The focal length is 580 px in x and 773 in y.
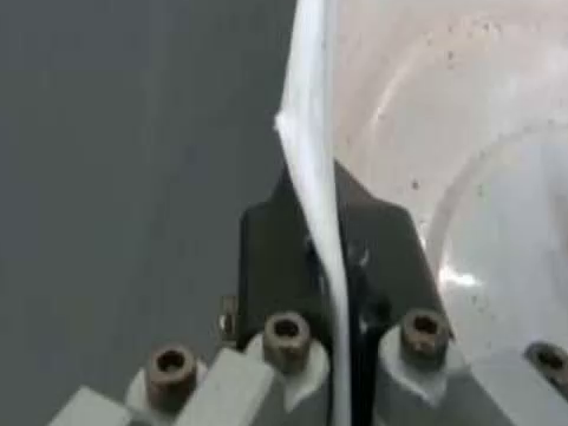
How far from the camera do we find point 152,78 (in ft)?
0.689

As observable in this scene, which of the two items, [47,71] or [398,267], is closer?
[398,267]

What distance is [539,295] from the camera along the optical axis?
19.5 cm

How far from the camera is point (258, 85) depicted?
0.213 metres

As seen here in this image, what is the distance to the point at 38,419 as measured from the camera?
174 mm

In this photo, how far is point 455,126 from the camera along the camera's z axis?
0.207 metres

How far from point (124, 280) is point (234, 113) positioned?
60 millimetres

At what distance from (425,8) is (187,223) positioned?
0.098 meters

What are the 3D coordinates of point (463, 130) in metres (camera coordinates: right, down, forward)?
(0.064, -0.022, 0.208)

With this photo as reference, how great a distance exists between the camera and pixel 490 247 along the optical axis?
200 mm

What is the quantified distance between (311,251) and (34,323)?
0.358 ft

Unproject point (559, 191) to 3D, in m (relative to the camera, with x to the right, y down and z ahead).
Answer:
(0.096, -0.006, 0.203)

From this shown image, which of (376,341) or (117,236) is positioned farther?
(117,236)

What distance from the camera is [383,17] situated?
189 millimetres

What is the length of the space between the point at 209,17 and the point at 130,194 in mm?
64

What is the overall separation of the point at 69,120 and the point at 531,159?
0.538ft

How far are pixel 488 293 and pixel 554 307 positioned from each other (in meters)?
0.021

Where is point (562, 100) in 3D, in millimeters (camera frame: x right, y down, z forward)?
(100, -30, 208)

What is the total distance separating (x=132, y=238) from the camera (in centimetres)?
19.0

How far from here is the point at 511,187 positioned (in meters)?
0.205

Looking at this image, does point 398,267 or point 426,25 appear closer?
point 398,267
